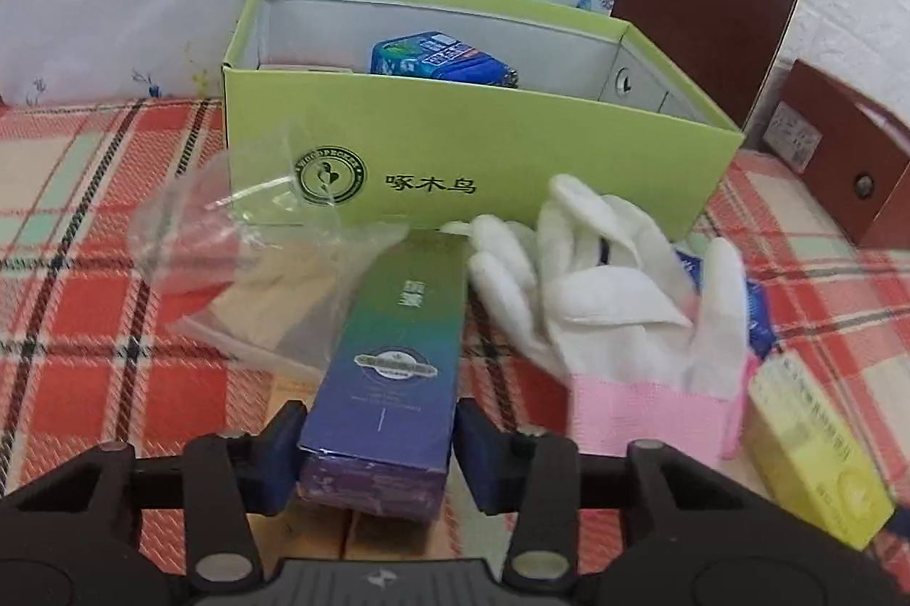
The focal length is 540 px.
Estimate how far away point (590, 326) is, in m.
0.21
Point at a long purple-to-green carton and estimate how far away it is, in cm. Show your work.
Location: (389, 363)
Edge pixels: (331, 363), (457, 379)
Size in the image = sqrt((457 - 331)^2 + (379 - 363)^2) = 127 px
Actual size ≈ 3.5 cm
Depth = focal length * actual size / size in the image = 540 * 3.5 / 127 = 14.9 cm
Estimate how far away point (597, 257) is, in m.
0.23
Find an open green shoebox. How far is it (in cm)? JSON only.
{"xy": [460, 154], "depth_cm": 24.5}
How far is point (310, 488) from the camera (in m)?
0.12
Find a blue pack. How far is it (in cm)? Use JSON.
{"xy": [439, 60], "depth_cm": 26.0}
